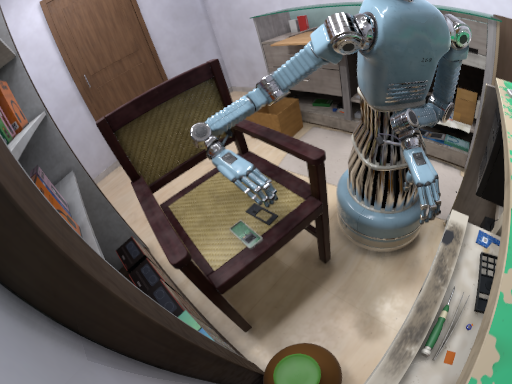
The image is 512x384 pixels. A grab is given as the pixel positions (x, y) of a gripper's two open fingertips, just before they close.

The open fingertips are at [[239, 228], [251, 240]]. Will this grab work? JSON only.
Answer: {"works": false, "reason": "slips"}

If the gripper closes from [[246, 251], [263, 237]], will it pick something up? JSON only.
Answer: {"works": false, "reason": "off_balance"}

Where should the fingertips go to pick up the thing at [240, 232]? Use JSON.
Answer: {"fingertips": [[236, 241], [254, 227]]}

